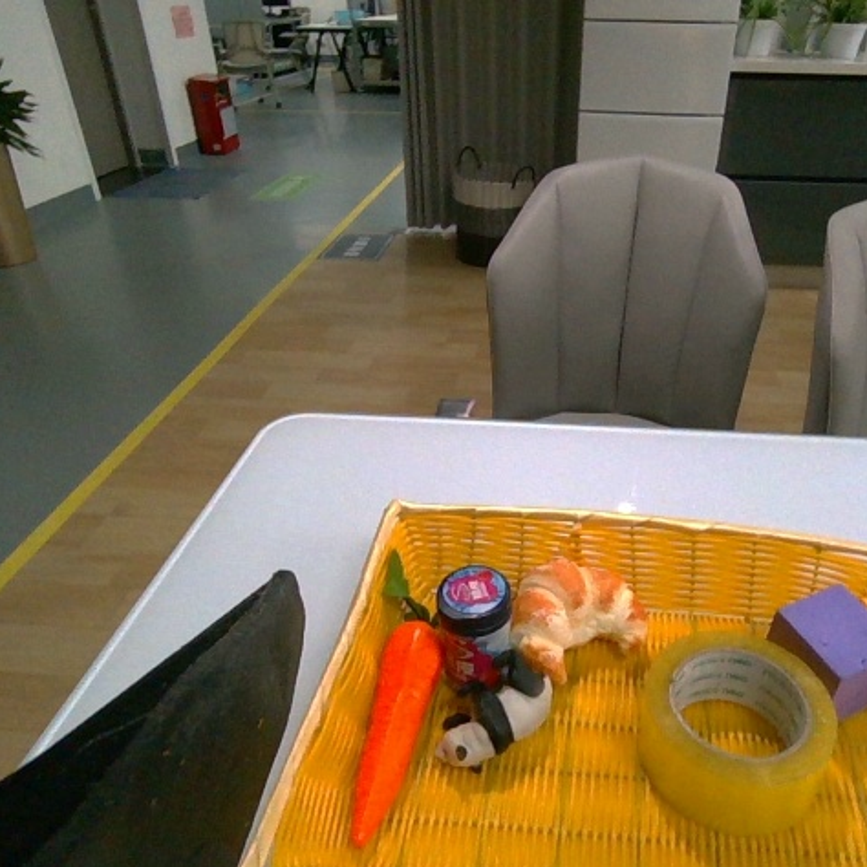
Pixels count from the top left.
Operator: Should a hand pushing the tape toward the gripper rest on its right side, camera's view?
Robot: Yes.
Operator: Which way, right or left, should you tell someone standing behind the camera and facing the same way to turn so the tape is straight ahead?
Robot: Right.
